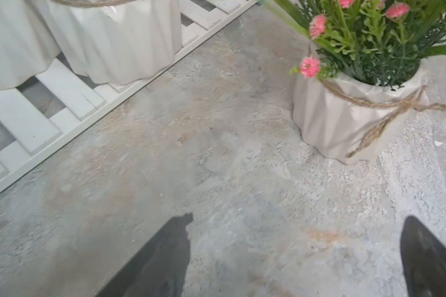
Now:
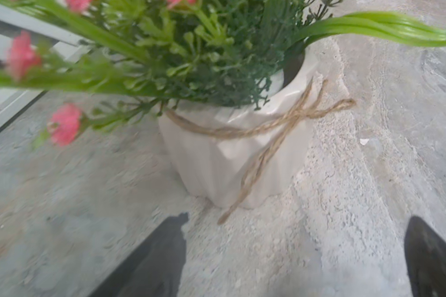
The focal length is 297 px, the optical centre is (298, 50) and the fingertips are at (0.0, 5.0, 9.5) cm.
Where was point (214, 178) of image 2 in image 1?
[334, 131]
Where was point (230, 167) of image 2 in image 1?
[351, 126]
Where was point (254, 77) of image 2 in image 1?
[387, 67]
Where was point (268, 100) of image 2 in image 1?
[401, 87]
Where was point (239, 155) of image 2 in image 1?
[361, 120]
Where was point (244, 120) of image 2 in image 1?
[375, 96]
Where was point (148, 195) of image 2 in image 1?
[275, 133]
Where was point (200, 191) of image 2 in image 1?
[314, 140]
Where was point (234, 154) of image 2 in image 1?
[358, 117]
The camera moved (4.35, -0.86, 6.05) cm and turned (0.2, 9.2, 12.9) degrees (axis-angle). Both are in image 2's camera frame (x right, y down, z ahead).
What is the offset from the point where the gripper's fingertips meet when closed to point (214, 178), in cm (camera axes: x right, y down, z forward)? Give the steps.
Same point in image 1: (334, 131)
Lens distortion: small
Without the rotation = (334, 131) rotated by (-0.2, -9.2, -12.9) degrees = (304, 127)
Parallax in x = 304 - 214 = 90 px
Pixels from centre = 304 - 298 = 6 px
Depth = (focal length * move right - pixels from centre * move ahead) / parallax = (297 * 4.35 - 6 * 6.05) / 90 = (1291.95 - 36.3) / 90 = 1255.65 / 90 = 14.0 cm
Right of the camera: about -3.9 cm
Down from the camera: about 5.6 cm
From the fingertips = (right, down, depth) - fingertips = (-3.9, 5.6, 14.0) - (0.0, 5.0, 9.5) = (-3.9, 0.6, 4.5) cm
Between the fingers? no
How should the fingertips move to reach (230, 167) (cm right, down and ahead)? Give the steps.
Same point in image 1: (351, 126)
Lens distortion: small
Without the rotation = (351, 126) rotated by (-0.2, -9.2, -12.9) degrees = (319, 117)
Parallax in x = 319 - 230 = 89 px
Pixels from centre = 319 - 298 = 21 px
Depth = (focal length * move right - pixels from centre * move ahead) / parallax = (297 * 4.35 - 21 * 6.05) / 89 = (1291.95 - 127.05) / 89 = 1164.9 / 89 = 13.1 cm
Right of the camera: about -3.0 cm
Down from the camera: about 4.8 cm
From the fingertips = (right, down, depth) - fingertips = (-3.0, 4.8, 13.1) - (0.0, 5.0, 9.5) = (-3.0, -0.2, 3.6) cm
Between the fingers? no
